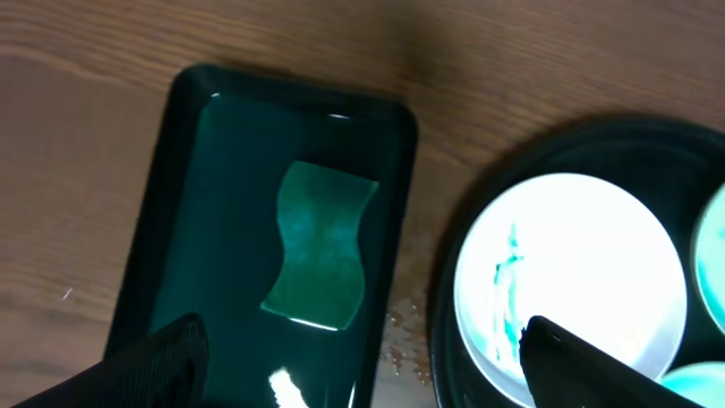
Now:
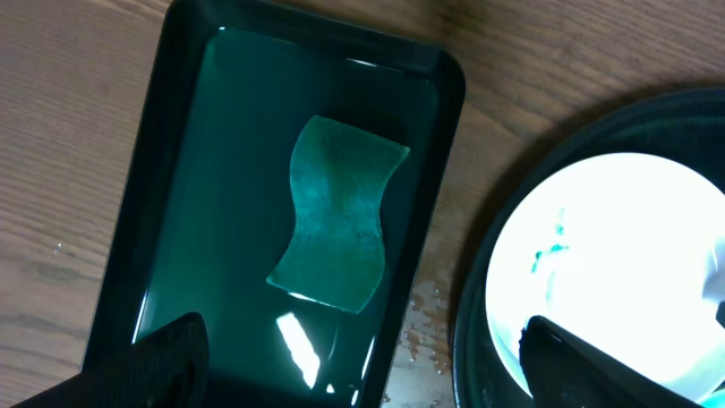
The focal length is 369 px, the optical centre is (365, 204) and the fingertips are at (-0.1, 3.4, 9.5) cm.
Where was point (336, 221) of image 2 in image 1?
[319, 249]
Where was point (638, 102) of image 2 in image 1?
[562, 133]
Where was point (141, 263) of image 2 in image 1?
[146, 298]
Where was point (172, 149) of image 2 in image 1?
[175, 197]
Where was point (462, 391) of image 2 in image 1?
[444, 396]
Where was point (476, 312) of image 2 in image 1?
[450, 323]
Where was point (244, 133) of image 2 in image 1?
[235, 180]
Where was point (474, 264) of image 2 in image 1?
[442, 277]
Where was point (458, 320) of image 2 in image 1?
[434, 331]
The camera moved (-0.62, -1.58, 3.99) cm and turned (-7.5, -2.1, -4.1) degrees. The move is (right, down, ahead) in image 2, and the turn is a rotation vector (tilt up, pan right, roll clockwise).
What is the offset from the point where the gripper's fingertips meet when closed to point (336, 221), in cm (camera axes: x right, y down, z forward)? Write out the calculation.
Match in image 1: (319, 249)
Lens distortion: small
Corrected for the turn = (319, 249) rotated by (7.5, 2.1, 4.1) degrees = (332, 198)
Parallax in y = 198 − 221 = -23 px
Pixels from centre = 198 − 204 = -6 px
Depth = (focal length × move down − pixels from centre × move ahead) / parallax = (369 × (-1.58) − (-6) × 3.99) / (-23) = (-583.02 − (-23.94)) / (-23) = -559.08 / (-23) = 24.3 cm
Right of the camera = (x − centre x) × depth / focal length = (336 − 365) × 24.3 / 369 = -1.9 cm
Down from the camera = (y − centre y) × depth / focal length = (221 − 204) × 24.3 / 369 = 1.1 cm
From the fingertips = (right, down, depth) − fingertips = (-1.9, 1.1, 24.3) − (-0.1, 3.4, 9.5) = (-1.8, -2.3, 14.8) cm
Between the fingers? no
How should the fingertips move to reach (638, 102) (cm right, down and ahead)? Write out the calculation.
Match in image 1: (562, 133)
Lens distortion: small
Corrected for the turn = (562, 133) rotated by (7.5, 2.1, 4.1) degrees = (593, 95)
Parallax in x = 593 − 638 = -45 px
Pixels from centre = 593 − 365 = 228 px
Depth = (focal length × move right − pixels from centre × move ahead) / parallax = (369 × (-0.62) − 228 × 3.99) / (-45) = (-228.78 − 909.72) / (-45) = -1138.5 / (-45) = 25.3 cm
Right of the camera ≈ 19.0 cm
Down from the camera ≈ -7.1 cm
From the fingertips = (right, down, depth) − fingertips = (19.0, -7.1, 25.3) − (-0.1, 3.4, 9.5) = (19.1, -10.5, 15.8) cm
Between the fingers? no
